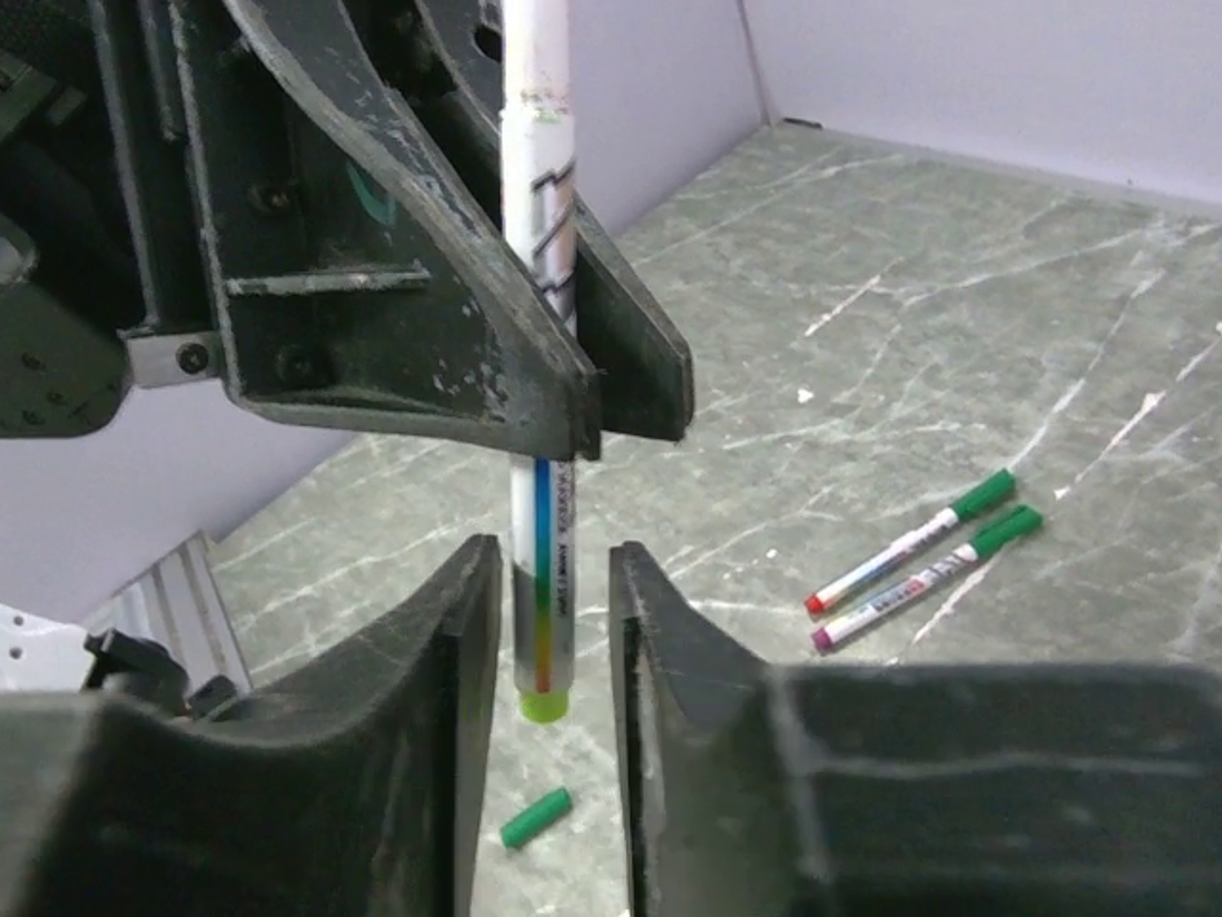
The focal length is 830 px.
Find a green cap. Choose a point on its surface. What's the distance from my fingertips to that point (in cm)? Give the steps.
Where the fingertips would meet: at (557, 559), depth ~ 14.9 cm
Green cap: at (993, 491), depth ~ 47.0 cm
Forward = object depth - fingertip depth = 47.0 - 14.9 = 32.1 cm
Right of the fingertips ~ 23.6 cm
Down from the fingertips ~ 0.2 cm
Distance = sqrt(forward**2 + right**2 + down**2) = sqrt(32.1**2 + 23.6**2 + 0.2**2) = 39.8 cm
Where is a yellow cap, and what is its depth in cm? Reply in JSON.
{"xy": [543, 707], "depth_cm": 14.4}
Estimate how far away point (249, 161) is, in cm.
14.4
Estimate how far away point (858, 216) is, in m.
0.71
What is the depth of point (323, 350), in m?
0.16
